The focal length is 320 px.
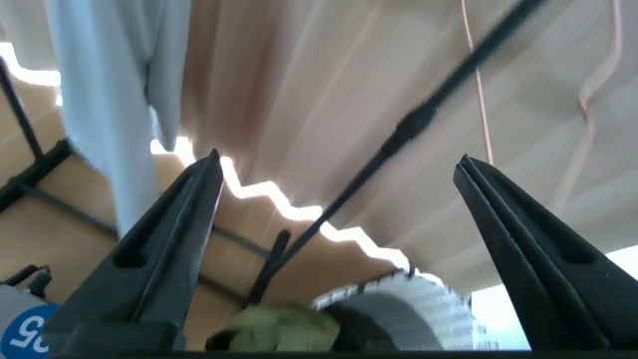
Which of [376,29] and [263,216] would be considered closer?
[376,29]

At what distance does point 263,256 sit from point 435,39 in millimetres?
779

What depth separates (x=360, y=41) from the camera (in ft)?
2.086

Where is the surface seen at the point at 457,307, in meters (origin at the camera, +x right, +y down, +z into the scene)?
(0.302, 0.278, 0.693)

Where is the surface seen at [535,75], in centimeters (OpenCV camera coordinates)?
(42.2, -20.1, 61.9)

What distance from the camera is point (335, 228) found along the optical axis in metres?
1.198

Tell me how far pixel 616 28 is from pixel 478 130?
0.297m

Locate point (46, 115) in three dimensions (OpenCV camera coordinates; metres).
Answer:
(-0.790, -0.186, 0.927)

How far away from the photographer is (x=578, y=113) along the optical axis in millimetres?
665

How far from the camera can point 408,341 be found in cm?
81.6

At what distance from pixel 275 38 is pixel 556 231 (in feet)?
2.159

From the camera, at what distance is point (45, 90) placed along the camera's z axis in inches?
37.66

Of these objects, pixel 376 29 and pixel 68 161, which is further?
pixel 68 161

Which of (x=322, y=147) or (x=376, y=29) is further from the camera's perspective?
(x=322, y=147)

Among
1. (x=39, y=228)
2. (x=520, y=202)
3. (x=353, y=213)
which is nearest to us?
(x=520, y=202)

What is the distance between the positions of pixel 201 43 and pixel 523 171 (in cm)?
86.3

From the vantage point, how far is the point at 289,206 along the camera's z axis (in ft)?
3.708

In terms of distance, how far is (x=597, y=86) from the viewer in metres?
0.608

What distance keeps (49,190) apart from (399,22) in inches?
38.65

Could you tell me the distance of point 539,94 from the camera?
651mm

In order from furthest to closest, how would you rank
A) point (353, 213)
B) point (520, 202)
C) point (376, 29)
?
point (353, 213), point (376, 29), point (520, 202)

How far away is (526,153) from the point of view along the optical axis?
79.2 cm

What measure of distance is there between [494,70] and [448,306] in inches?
19.87
